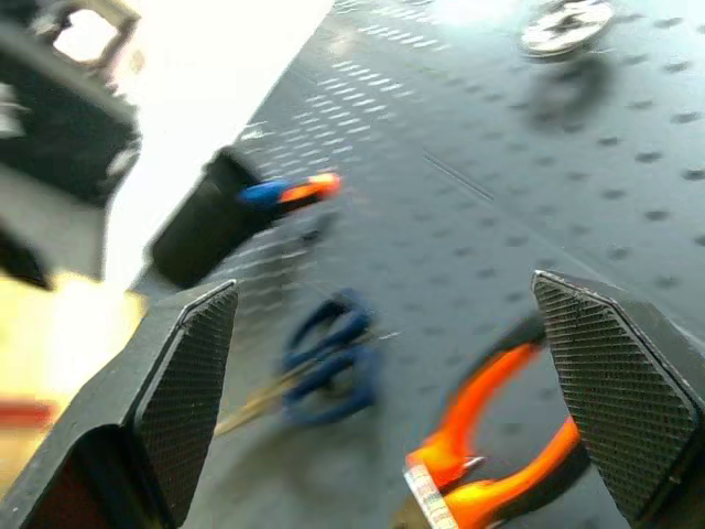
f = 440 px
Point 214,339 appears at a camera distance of 8.5 cm.
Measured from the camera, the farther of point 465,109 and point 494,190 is point 465,109.
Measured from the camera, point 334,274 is 34.1 cm away.
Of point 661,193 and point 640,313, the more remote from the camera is point 661,193.
